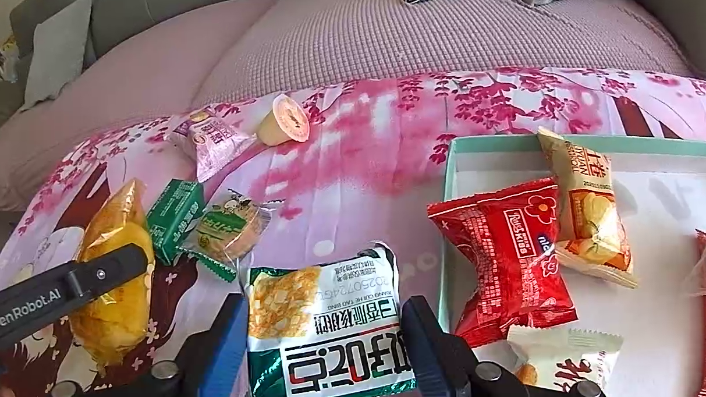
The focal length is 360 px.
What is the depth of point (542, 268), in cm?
14.2
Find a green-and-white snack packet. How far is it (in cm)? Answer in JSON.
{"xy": [325, 333], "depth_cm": 11.0}
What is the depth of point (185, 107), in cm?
52.3
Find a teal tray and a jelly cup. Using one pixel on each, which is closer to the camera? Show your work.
Teal tray: pixel (438, 263), depth ~ 20.8 cm
Jelly cup: pixel (284, 128), depth ~ 30.3 cm
Depths: 20.8 < 30.3
Answer: teal tray
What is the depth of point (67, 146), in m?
0.61
